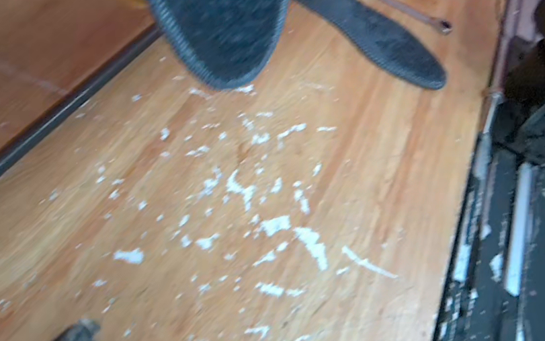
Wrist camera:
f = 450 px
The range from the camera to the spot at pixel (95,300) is thirty-four centimetres.
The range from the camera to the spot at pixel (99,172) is thirty-eight centimetres.
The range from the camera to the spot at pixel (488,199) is forty-five centimetres.
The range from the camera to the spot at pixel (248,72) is twenty-one centimetres.
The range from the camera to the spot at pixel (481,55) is fifty-five centimetres.
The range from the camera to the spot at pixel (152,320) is thirty-four centimetres.
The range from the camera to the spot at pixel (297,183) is forty-one centimetres.
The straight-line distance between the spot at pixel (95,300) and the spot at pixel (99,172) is nine centimetres.
